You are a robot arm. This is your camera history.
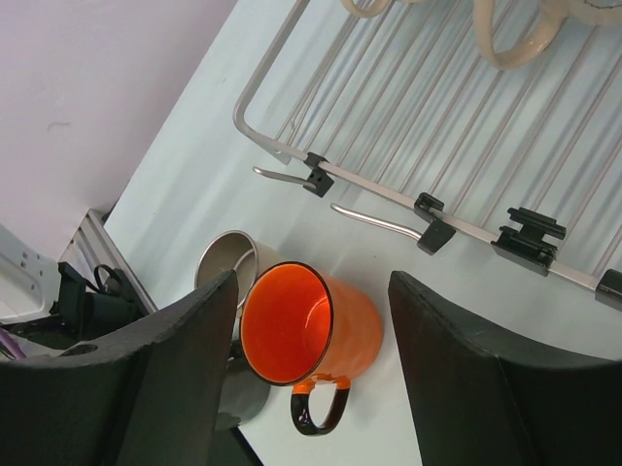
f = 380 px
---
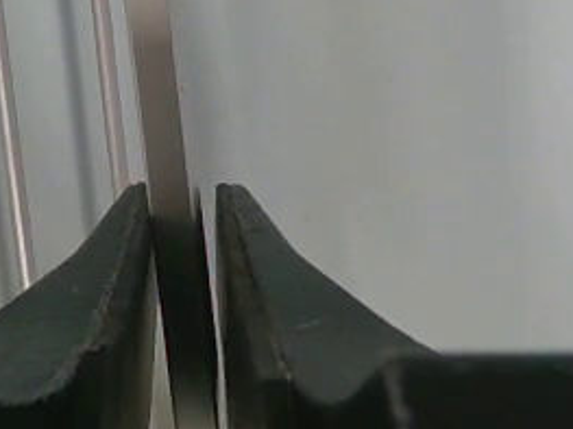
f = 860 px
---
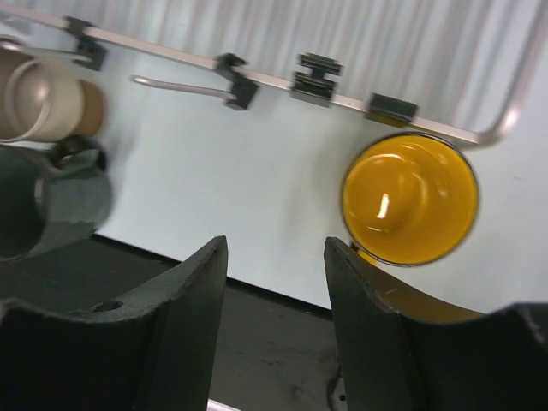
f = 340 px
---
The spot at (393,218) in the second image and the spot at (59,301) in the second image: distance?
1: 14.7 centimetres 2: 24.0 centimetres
1
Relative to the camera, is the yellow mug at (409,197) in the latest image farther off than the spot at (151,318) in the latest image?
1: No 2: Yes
2
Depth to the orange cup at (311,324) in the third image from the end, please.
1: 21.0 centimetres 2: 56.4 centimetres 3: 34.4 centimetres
3
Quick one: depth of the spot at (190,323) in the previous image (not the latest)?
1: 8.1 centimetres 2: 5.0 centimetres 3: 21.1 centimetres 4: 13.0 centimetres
4
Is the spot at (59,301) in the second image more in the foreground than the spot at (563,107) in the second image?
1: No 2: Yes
2
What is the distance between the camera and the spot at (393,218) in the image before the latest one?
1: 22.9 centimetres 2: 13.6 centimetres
1
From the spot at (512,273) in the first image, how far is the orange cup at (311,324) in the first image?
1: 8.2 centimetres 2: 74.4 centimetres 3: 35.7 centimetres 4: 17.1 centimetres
4
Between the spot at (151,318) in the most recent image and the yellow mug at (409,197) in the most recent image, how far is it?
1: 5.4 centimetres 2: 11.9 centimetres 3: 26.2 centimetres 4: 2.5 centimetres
3
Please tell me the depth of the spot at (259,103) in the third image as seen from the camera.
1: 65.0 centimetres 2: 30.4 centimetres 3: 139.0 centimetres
2
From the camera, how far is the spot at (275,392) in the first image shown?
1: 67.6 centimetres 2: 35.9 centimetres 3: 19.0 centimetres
2
